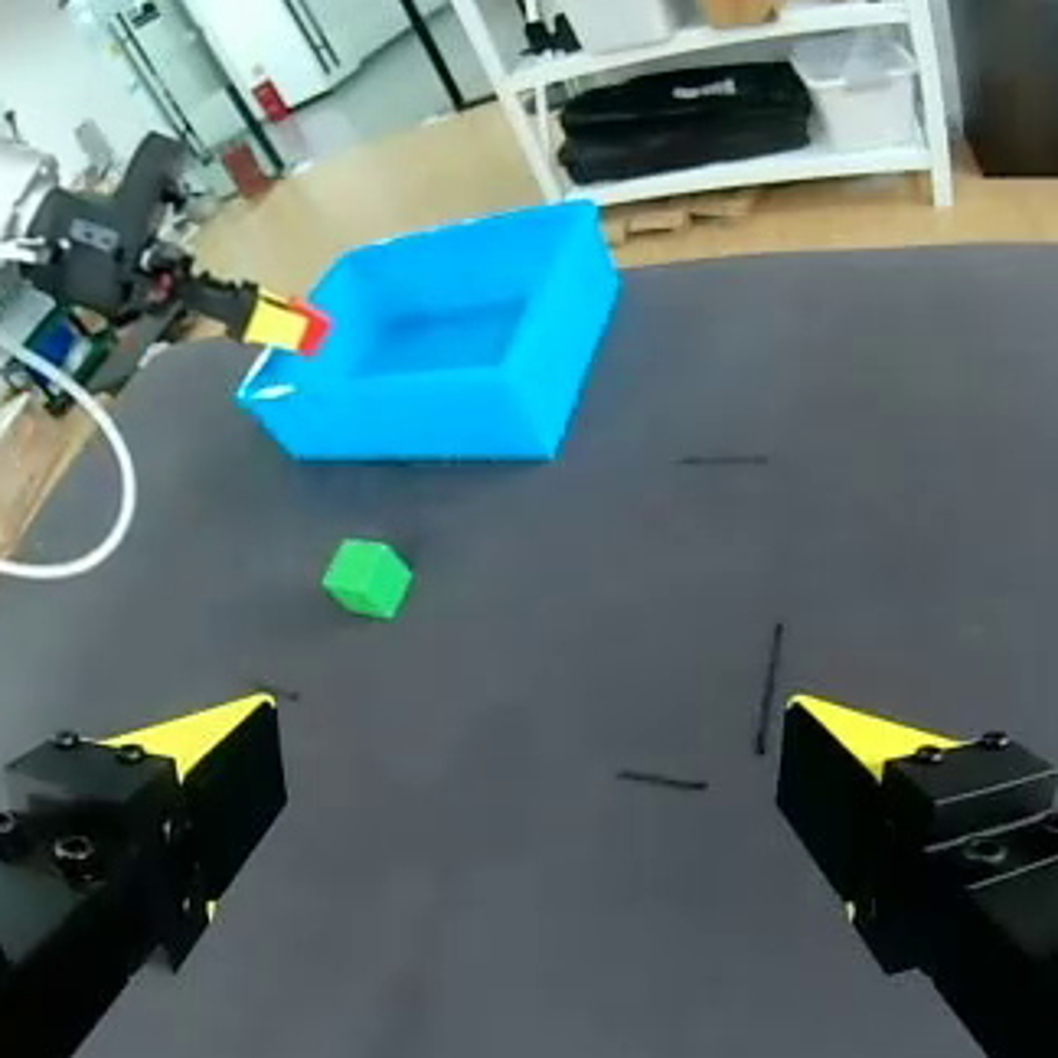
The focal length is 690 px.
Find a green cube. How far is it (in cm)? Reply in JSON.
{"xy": [370, 576], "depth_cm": 34.7}
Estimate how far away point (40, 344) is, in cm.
300.5
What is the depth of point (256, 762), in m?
0.100
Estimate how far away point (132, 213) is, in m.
0.328
